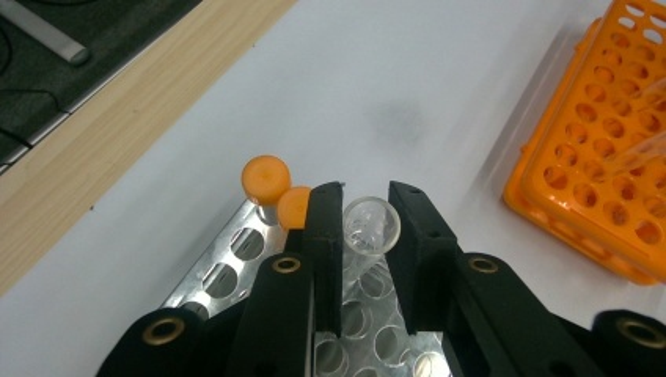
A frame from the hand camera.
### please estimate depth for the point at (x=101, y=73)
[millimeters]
1087

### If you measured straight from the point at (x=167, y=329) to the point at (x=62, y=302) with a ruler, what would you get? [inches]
9.9

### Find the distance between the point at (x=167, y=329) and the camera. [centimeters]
5.8

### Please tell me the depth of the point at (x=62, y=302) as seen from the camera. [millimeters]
239

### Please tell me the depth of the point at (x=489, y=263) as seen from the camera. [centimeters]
7.3

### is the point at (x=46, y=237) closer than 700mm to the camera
yes

